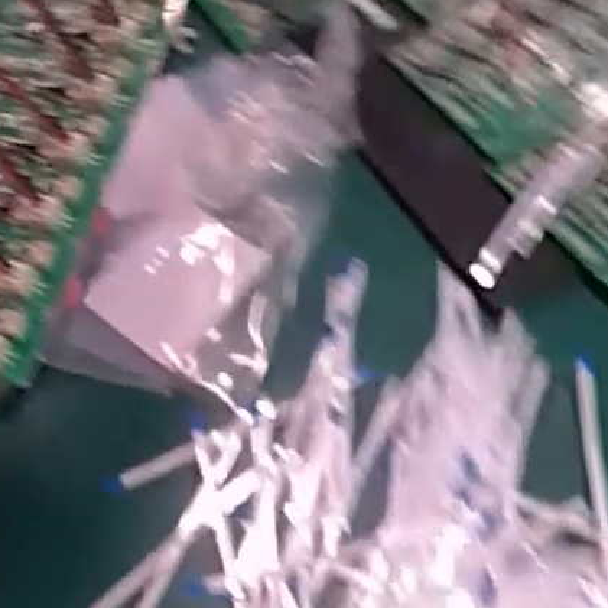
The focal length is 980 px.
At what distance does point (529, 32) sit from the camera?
0.508m

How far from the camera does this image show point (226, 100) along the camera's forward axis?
475mm

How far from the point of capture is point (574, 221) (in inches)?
17.15

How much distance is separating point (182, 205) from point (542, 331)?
0.165m

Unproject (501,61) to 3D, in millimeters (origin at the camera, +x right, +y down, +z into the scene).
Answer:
(99, -122, 498)

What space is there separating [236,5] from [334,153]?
112 millimetres

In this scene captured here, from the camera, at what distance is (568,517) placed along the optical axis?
14.88 inches

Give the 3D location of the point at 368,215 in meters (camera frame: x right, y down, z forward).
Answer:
(0.030, -0.041, 0.458)

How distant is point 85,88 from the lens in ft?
0.981

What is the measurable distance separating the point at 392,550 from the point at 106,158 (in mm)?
183

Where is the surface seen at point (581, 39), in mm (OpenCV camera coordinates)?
(141, -135, 509)

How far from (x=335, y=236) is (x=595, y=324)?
119 millimetres

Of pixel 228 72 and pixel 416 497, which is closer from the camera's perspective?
pixel 416 497

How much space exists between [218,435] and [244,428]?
1.1 centimetres

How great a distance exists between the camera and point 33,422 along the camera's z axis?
0.393 meters

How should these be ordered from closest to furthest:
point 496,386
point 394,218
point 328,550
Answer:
point 328,550 → point 496,386 → point 394,218

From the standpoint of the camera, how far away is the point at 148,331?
1.449ft

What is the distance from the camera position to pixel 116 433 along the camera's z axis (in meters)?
0.395

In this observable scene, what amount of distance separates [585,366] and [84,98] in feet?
0.774

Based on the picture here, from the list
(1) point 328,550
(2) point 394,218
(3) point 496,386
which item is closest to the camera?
(1) point 328,550

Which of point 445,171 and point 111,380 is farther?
point 445,171

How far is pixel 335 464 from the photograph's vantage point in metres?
0.391

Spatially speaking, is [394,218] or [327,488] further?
[394,218]
